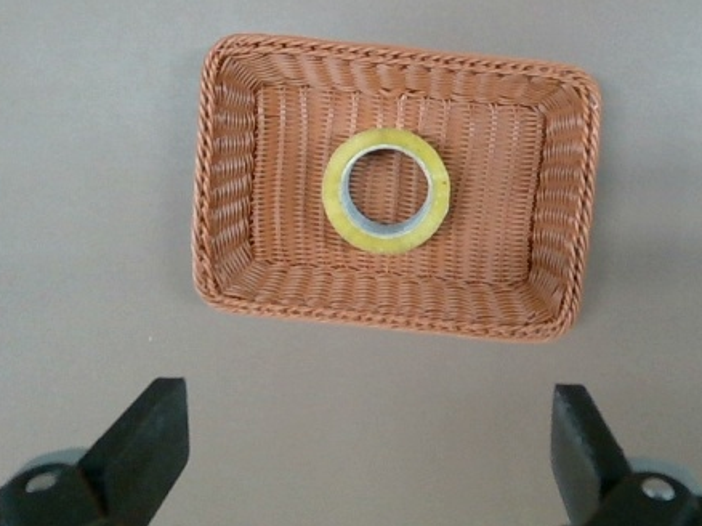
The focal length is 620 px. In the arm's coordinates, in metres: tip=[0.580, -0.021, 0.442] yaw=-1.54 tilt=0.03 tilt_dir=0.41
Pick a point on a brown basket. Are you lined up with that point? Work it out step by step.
Brown basket: at (220, 177)
Where the gripper would land: (404, 221)
Error right in the picture ≈ -0.165 m
Error up in the picture ≈ 0.045 m
Picture right, in the arm's axes = (cos(yaw), sin(yaw)) = (cos(-1.54), sin(-1.54)) = (0.031, -1.000)
Picture up, in the arm's axes = (-sin(yaw), cos(yaw)) = (1.000, 0.031)
Move = error right · picture right + error up · picture up = -0.165 · (0.031, -1.000) + 0.045 · (1.000, 0.031) = (0.040, 0.166) m
New position = tip + move = (0.580, -0.021) + (0.040, 0.166) = (0.620, 0.145) m
Length of the move = √(0.040² + 0.166²) = 0.171 m
Lined up (within 0.02 m)? 0.171 ≥ 0.02, so no
